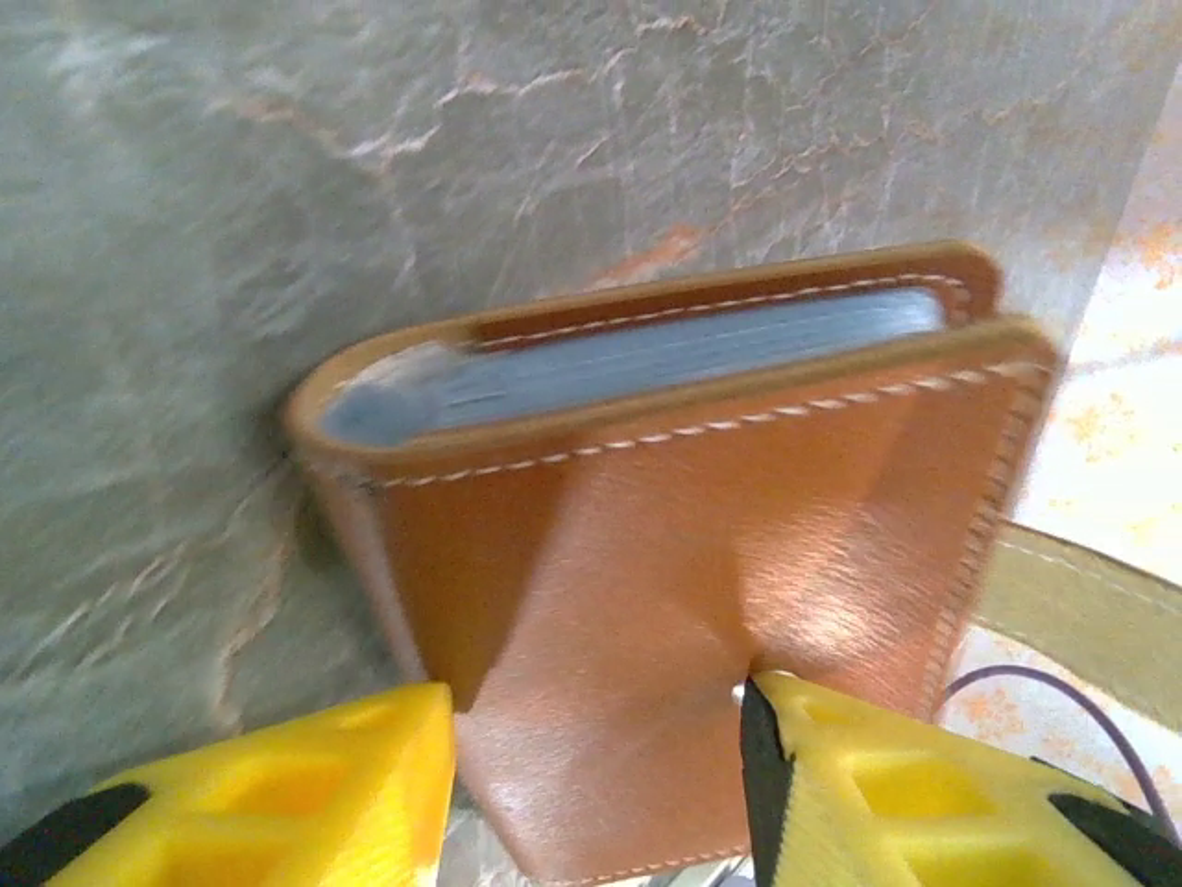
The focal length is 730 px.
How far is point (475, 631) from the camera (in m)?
0.082
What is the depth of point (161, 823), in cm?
6.0
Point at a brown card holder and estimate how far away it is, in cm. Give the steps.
Location: (588, 564)
Endpoints: (386, 630), (1007, 500)
Apparent size = √((1007 − 386)² + (630 − 500)²) = 634 px
Physical size ≈ 7.1 cm
Depth = focal length × physical size ÷ apparent size = 730 × 7.1 ÷ 634 = 8.2 cm
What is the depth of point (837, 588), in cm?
8.6
